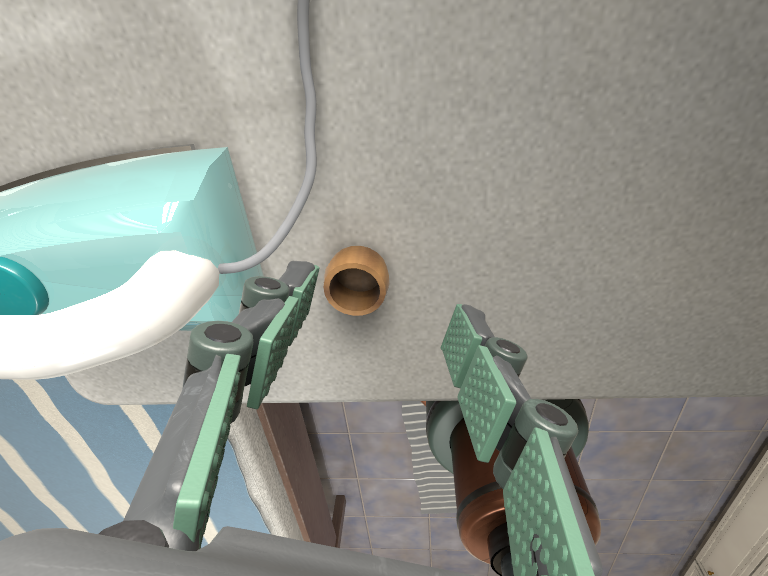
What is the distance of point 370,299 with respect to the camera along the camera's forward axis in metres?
0.30

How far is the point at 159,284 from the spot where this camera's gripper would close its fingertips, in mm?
112

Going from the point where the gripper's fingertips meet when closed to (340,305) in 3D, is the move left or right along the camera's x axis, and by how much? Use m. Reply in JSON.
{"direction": "left", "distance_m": 0.031}

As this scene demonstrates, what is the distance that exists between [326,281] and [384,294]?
41mm

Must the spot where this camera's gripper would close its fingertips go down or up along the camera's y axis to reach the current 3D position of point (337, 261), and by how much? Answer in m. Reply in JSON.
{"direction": "up", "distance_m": 0.035}

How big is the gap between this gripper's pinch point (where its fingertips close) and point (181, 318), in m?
0.11

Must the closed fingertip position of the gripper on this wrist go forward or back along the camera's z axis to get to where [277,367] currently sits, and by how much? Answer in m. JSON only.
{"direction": "back", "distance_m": 0.038}

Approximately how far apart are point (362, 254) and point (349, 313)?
4.5 centimetres

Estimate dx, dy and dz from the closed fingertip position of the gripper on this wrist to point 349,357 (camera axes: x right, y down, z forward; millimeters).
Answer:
(-29, 44, 183)

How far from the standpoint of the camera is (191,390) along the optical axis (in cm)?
9.5

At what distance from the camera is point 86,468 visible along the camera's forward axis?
110.7cm

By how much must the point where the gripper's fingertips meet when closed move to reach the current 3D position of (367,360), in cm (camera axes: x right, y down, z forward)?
(-1.4, 4.7, 18.4)

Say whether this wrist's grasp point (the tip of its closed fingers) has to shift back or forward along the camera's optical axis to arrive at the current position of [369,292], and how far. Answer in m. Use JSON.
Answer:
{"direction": "forward", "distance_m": 0.141}

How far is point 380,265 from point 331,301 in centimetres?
4.4

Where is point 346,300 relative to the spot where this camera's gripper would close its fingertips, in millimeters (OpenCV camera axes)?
(-27, -7, 132)

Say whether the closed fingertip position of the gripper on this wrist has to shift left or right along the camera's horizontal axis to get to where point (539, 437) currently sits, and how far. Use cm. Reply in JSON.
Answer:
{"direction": "right", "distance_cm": 4.1}

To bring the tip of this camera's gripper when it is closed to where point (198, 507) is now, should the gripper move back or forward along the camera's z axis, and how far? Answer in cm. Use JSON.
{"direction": "back", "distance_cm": 10.6}

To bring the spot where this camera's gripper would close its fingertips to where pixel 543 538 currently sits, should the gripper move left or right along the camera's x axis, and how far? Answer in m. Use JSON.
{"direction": "right", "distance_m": 0.034}

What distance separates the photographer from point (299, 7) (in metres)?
0.21

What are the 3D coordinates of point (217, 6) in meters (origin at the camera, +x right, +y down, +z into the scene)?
(-0.091, -0.153, 0.221)
